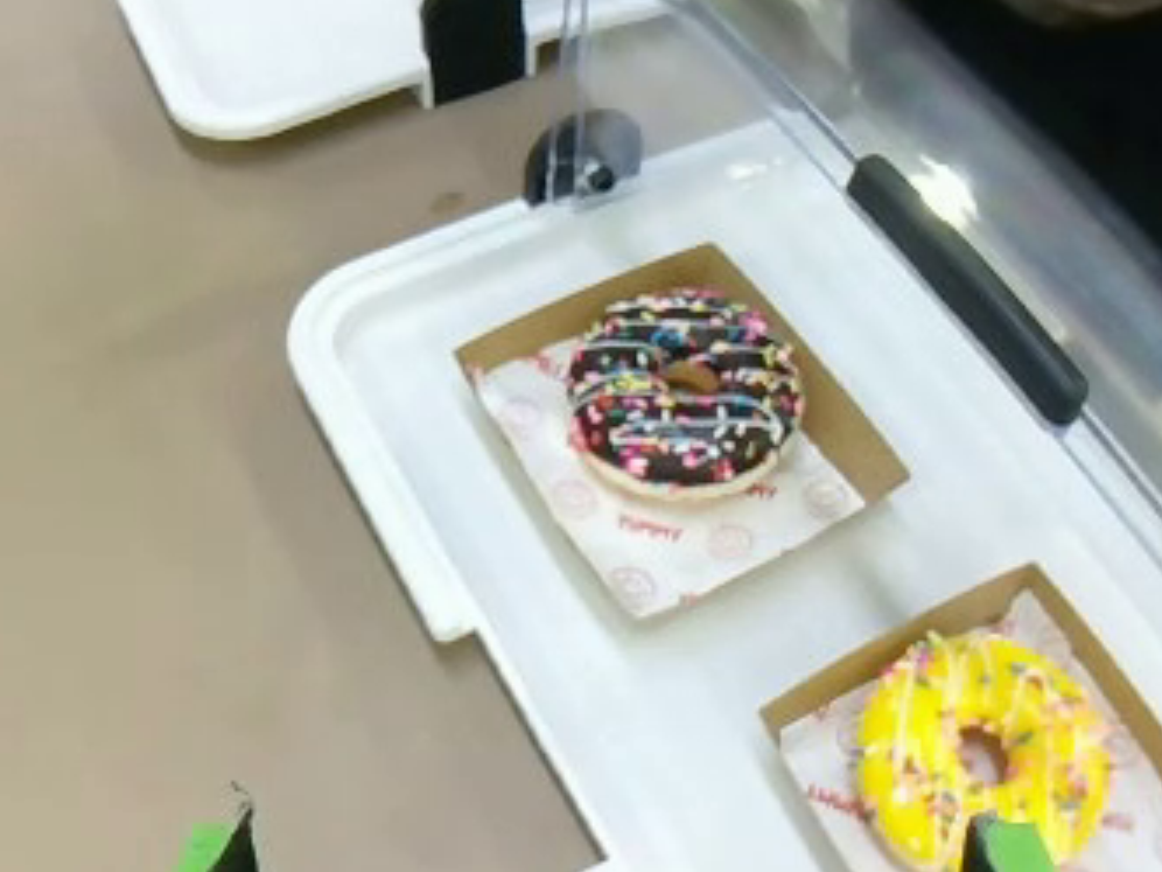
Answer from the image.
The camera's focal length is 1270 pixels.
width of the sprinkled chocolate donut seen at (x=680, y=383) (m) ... 0.091
